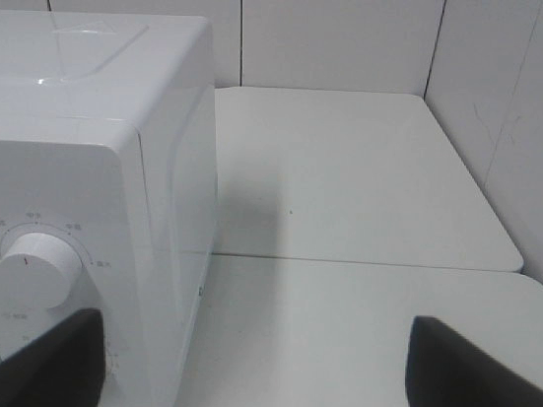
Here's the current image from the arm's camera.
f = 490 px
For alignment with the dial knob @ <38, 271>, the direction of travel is left.
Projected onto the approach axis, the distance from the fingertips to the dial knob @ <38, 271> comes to 12 centimetres.
